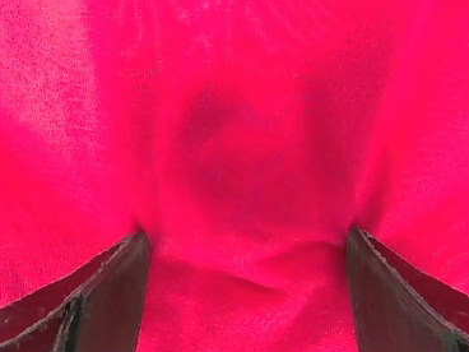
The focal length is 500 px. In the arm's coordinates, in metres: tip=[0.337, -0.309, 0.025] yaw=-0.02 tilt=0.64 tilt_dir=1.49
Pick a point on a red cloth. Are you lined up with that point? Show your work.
Red cloth: at (241, 66)
Where the gripper would land if it went straight down: (245, 245)
Offset right in the picture ≈ -0.001 m
Offset up in the picture ≈ 0.052 m
Picture right, in the arm's axes = (cos(yaw), sin(yaw)) = (cos(-0.02), sin(-0.02)) = (1.000, -0.020)
Picture up, in the arm's axes = (-sin(yaw), cos(yaw)) = (0.020, 1.000)
Move = offset right * picture right + offset up * picture up = -0.001 * (1.000, -0.020) + 0.052 * (0.020, 1.000) = (0.000, 0.052) m
Goal = tip + move = (0.337, -0.309) + (0.000, 0.052) = (0.337, -0.257) m
Distance to move = sqrt(0.000^2 + 0.052^2) = 0.052 m
Lined up (within 0.02 m)? 0.052 >= 0.02, so no
